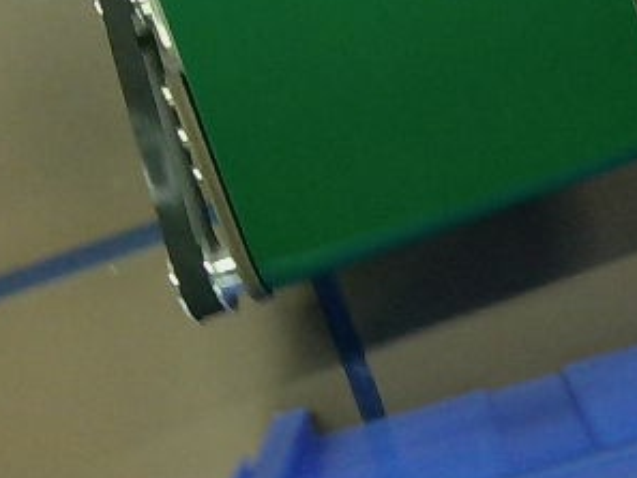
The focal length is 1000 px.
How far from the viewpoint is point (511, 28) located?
1.048 feet

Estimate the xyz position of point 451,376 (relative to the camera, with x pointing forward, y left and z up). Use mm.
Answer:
(409, -54, -56)

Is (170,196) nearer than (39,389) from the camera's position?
Yes

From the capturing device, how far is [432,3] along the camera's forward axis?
321 millimetres

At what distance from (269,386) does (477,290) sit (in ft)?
0.308

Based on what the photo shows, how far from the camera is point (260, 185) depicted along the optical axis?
335 millimetres

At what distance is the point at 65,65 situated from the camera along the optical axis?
1.348 ft

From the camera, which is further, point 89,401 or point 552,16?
point 89,401

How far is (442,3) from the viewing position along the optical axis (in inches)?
12.63

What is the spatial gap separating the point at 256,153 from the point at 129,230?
0.103 meters

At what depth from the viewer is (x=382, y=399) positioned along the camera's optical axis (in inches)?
16.28

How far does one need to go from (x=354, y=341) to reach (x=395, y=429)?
0.042m

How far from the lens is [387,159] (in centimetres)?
33.0

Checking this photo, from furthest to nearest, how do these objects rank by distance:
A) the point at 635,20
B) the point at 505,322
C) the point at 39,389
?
the point at 39,389 > the point at 505,322 > the point at 635,20

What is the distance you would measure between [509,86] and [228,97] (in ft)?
0.305

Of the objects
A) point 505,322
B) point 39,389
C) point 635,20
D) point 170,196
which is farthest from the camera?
point 39,389

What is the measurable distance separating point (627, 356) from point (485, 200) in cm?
10.4

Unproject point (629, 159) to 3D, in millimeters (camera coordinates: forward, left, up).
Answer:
(325, -104, 26)

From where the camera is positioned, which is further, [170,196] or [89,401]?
[89,401]

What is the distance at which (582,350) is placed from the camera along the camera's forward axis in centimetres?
40.2

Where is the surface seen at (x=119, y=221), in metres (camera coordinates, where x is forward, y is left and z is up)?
(0.417, 0.080, 0.007)

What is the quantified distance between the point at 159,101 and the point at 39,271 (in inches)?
4.34

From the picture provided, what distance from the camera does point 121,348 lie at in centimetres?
42.4
